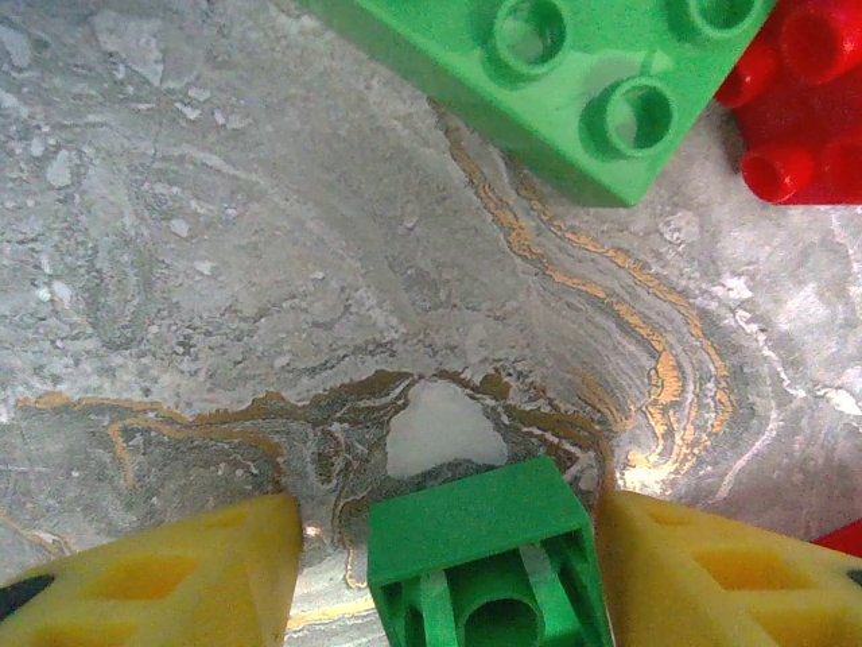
Decreasing the gripper's distance from the bigger green lego seen at (590, 88) requires a lateral move to the right.
The answer for where the small green lego seen at (482, 560) is vertically in the image relative to the bigger green lego seen at (590, 88) is down.
